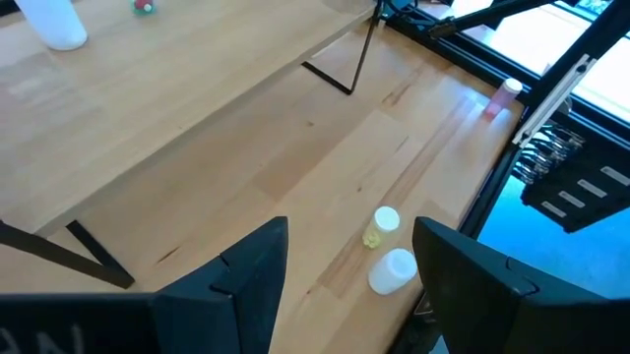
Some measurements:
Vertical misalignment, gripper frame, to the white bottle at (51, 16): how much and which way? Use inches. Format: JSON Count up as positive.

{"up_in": 3.6}

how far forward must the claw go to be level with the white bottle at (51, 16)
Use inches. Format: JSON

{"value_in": 7.0}

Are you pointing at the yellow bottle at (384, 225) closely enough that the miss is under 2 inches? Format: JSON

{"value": false}

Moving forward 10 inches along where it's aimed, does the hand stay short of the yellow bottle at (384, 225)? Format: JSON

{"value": false}

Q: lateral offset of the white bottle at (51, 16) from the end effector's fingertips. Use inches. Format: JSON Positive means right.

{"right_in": -8.6}

